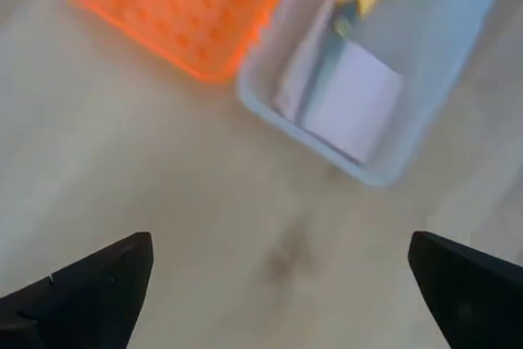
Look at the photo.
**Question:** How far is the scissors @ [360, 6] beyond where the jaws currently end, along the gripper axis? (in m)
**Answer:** Along the tool axis, the scissors @ [360, 6] sits beyond the tool tip by 0.20 m.

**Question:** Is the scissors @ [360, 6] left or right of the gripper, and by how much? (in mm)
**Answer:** The left/right gap between the gripper fingers and the scissors @ [360, 6] measures 77 mm to the right.

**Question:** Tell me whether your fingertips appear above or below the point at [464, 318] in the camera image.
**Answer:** The fingertips appear above the point at [464, 318] in the camera image.

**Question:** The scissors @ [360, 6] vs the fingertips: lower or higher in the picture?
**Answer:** The scissors @ [360, 6] is higher in the picture.

